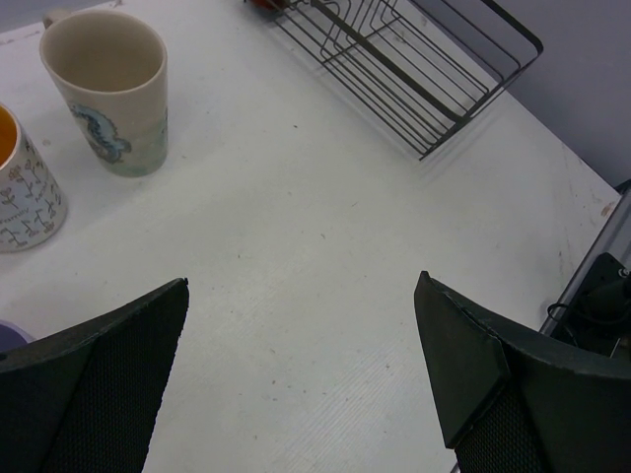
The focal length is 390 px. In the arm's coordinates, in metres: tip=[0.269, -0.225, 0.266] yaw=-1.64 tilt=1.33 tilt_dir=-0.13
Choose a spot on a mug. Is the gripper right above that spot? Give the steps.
Mug: pixel (104, 58)
Going straight down, the gripper lands at: (244, 384)
Gap right in the image ≈ -0.160 m
Gap up in the image ≈ 0.262 m
Image right, in the arm's axes = (cos(yaw), sin(yaw)) = (cos(-1.64), sin(-1.64)) = (-0.069, -0.998)
Image up, in the arm's axes = (-sin(yaw), cos(yaw)) = (0.998, -0.069)
Move = gap right × image right + gap up × image up = -0.160 × (-0.069, -0.998) + 0.262 × (0.998, -0.069) = (0.273, 0.142) m
Goal = tip + move = (0.269, -0.225) + (0.273, 0.142) = (0.542, -0.083) m
Length of the move = √(0.273² + 0.142²) = 0.308 m
Lined up (within 0.02 m)? 0.308 ≥ 0.02, so no
